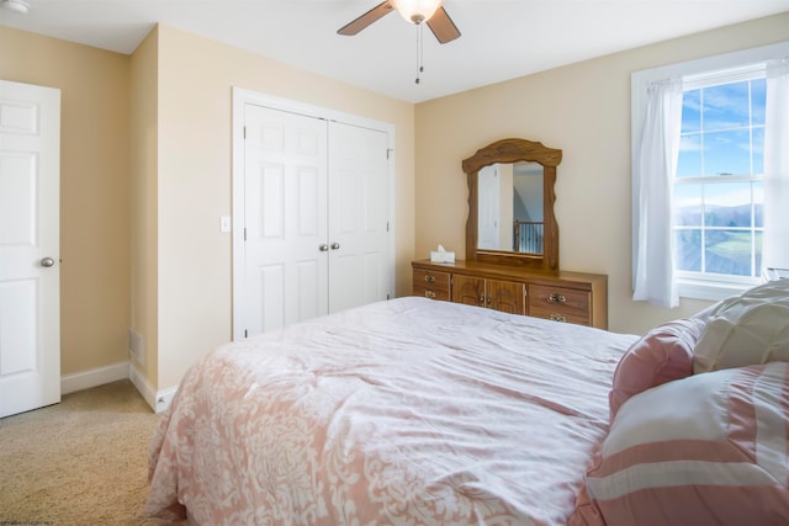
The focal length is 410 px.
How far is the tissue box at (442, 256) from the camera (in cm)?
394.9
